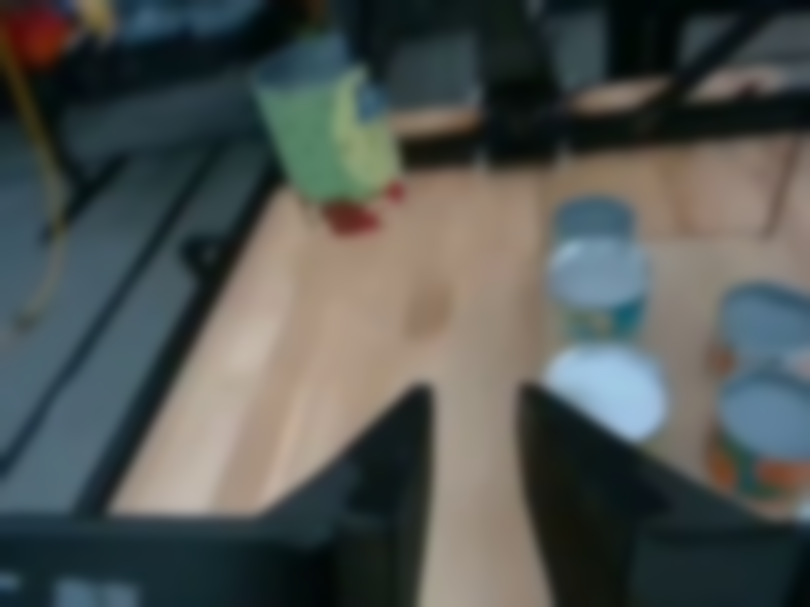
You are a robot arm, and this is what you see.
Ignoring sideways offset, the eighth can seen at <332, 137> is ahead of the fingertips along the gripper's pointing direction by 15.1 centimeters.
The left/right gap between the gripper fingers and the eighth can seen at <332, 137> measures 4.9 centimeters left.
